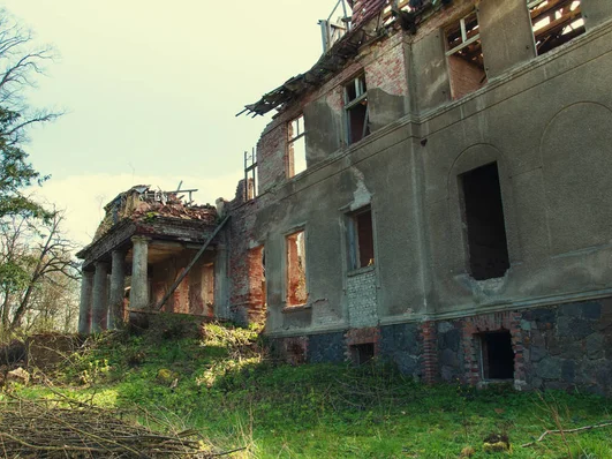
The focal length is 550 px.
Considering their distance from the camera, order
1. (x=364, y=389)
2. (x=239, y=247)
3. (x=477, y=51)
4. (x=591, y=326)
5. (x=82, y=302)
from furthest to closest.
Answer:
(x=82, y=302) > (x=239, y=247) > (x=477, y=51) > (x=364, y=389) > (x=591, y=326)

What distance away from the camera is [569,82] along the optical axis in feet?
30.1

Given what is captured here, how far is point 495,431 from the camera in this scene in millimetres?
6998

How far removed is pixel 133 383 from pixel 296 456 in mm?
6556

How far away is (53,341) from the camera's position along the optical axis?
1451cm

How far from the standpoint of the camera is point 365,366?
11380 mm

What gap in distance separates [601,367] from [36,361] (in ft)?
41.7

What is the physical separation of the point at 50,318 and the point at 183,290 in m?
10.3

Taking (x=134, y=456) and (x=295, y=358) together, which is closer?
(x=134, y=456)

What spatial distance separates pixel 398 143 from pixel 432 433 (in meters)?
6.54

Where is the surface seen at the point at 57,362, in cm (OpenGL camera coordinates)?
(-628, -336, -1396)

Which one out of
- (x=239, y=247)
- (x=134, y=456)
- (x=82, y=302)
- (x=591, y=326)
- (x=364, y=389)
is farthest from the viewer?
(x=82, y=302)

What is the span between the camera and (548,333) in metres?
8.81

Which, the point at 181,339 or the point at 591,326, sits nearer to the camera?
the point at 591,326

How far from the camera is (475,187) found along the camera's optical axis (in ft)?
38.8

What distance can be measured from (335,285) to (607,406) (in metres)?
6.74

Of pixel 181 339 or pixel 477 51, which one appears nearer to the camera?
pixel 477 51

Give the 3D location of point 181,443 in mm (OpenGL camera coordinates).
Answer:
(-1172, -2015, -5199)

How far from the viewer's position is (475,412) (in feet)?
27.4

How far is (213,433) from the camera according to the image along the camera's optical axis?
812 cm

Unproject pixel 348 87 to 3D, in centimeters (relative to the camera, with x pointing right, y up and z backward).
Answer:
(112, 374, -1441)

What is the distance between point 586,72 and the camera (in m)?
8.97

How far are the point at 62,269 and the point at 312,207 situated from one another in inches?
747
